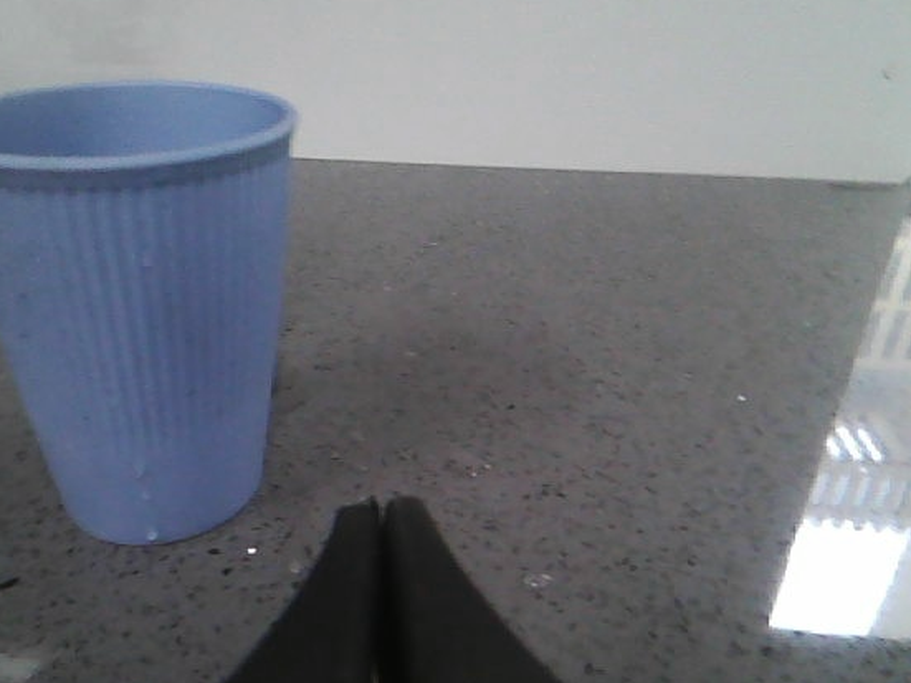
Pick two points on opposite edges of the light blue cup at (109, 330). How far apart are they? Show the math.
Actual span ≈ 12.3 cm
Edge pixels: (109, 83), (109, 539)
Span in the image = 539 - 83 = 456 px
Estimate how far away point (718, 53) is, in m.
0.477
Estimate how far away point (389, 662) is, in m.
0.094
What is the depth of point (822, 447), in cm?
26.3
